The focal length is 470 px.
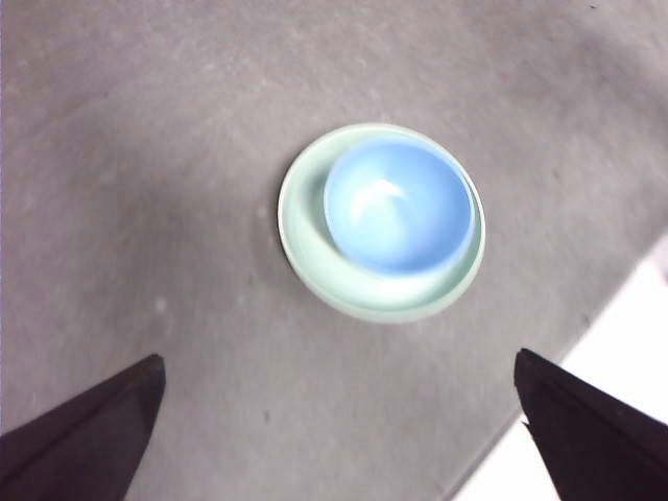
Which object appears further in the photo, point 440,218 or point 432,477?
point 440,218

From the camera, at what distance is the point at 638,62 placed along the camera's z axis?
588mm

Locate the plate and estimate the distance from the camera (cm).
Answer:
(302, 235), 44.6 cm

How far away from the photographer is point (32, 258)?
419 mm

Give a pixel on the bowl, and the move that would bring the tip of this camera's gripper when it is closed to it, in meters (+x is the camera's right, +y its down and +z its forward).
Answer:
(398, 207), offset (0.055, -0.073, 0.346)

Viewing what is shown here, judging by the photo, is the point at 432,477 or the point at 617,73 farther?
the point at 617,73

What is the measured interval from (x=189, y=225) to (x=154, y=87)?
159 millimetres

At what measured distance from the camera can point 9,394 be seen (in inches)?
15.05

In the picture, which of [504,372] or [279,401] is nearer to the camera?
[279,401]

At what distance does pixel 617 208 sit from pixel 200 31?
0.490 metres

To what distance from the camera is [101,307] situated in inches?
16.23

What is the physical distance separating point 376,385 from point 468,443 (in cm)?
9.3

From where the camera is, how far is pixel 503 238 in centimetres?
48.7

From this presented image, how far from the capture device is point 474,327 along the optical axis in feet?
1.483

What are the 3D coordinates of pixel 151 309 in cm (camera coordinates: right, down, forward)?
(-16.7, 5.1, 41.7)

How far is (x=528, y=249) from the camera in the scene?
0.486 m

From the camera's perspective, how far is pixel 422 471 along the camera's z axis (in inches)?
15.90

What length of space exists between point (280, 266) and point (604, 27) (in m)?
0.512

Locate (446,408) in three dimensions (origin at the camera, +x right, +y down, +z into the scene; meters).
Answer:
(0.093, 0.141, 0.423)
